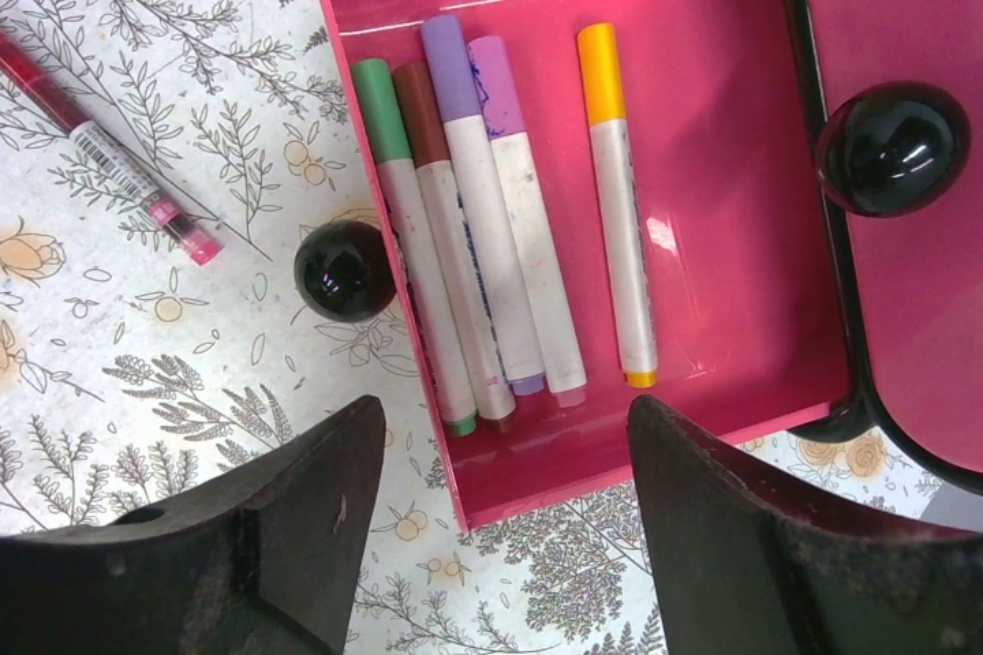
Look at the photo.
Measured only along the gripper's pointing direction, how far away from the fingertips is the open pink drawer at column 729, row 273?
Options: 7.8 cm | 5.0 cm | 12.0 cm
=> 7.8 cm
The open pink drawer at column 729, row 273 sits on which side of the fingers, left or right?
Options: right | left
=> right
